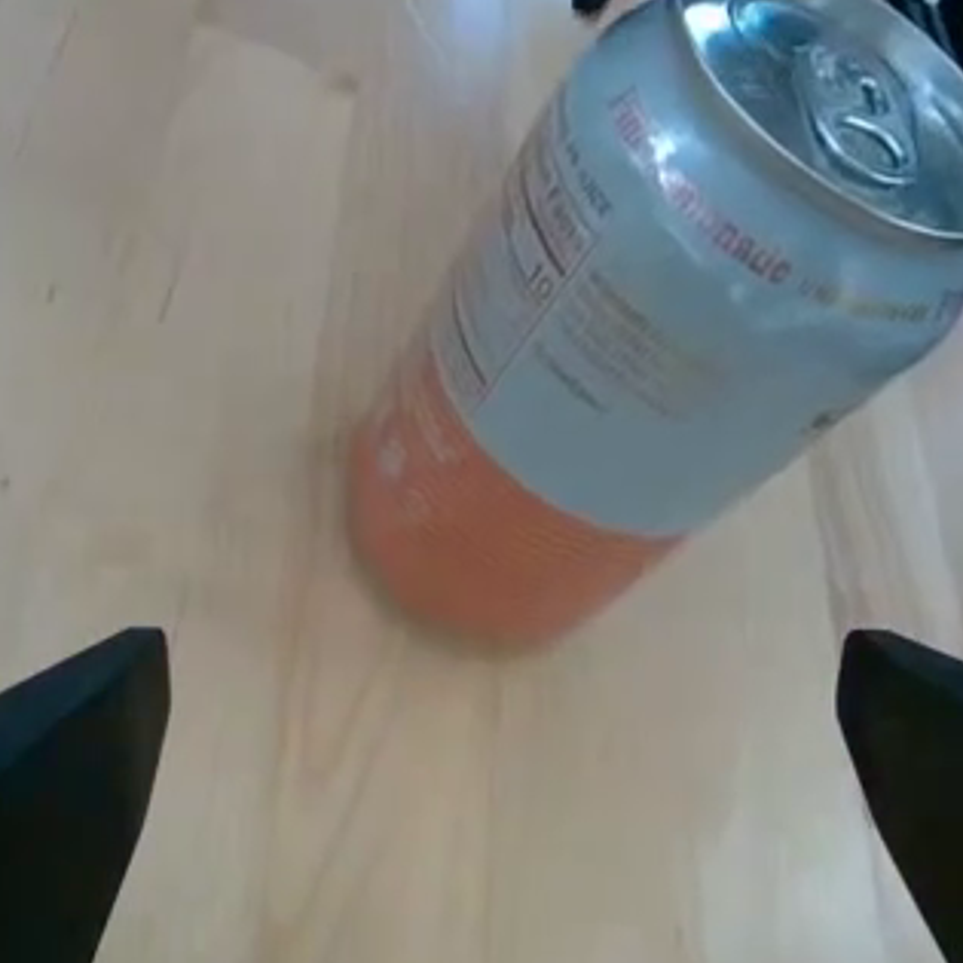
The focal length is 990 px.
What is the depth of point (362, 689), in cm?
19.6
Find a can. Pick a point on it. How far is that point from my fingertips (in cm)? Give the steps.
Where the fingertips would meet: at (501, 669), depth ≈ 11.0 cm
Can: at (716, 267), depth ≈ 12.2 cm
Forward = object depth - fingertip depth = 12.2 - 11.0 = 1.2 cm
Right of the fingertips ≈ 2.8 cm
Down from the fingertips ≈ -4.7 cm
Straight-line distance = √(forward² + right² + down²) = √(1.2² + 2.8² + (-4.7)²) = 5.6 cm
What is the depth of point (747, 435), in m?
0.139
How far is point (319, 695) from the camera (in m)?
0.192
